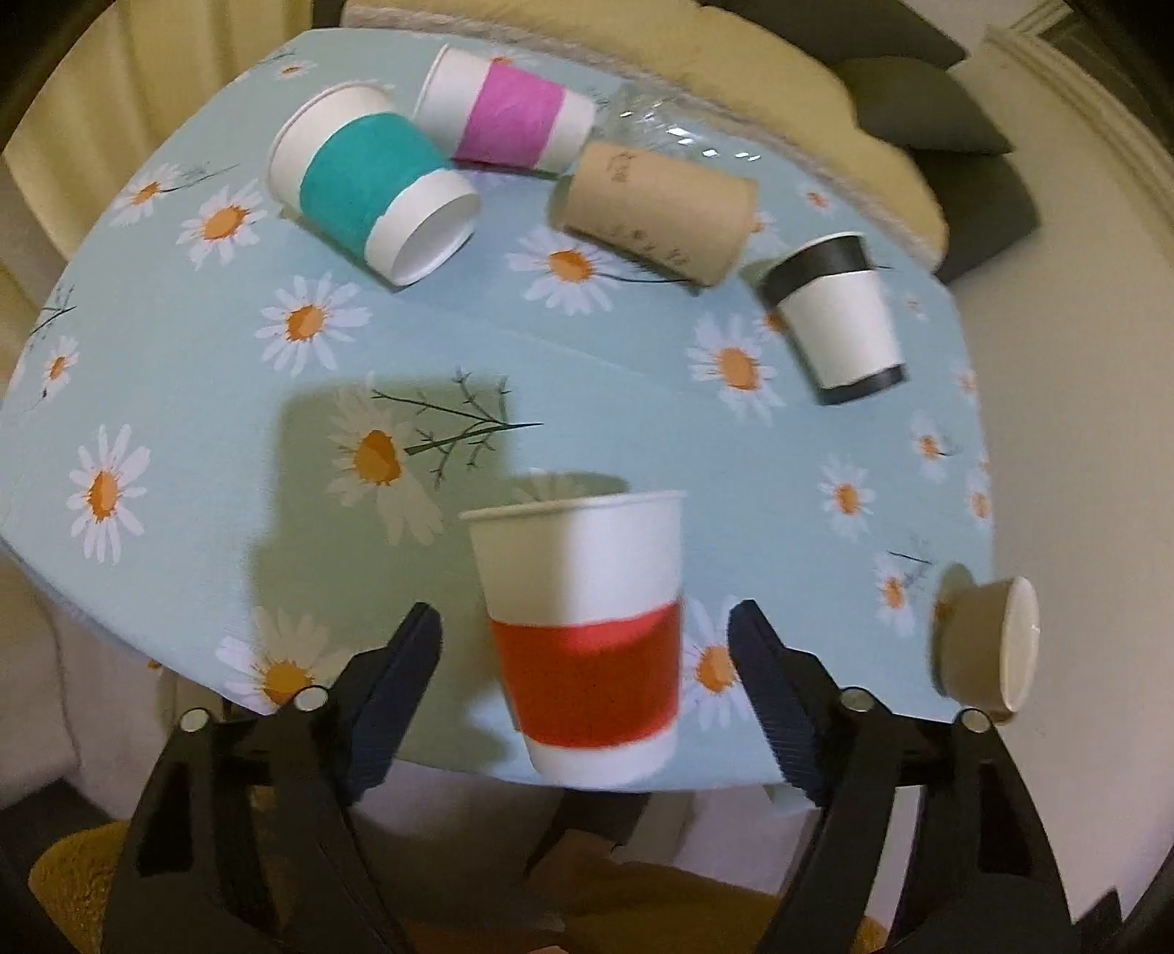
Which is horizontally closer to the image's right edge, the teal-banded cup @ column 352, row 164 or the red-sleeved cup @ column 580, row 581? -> The red-sleeved cup
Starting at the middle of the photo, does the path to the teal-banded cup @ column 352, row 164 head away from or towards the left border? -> Towards
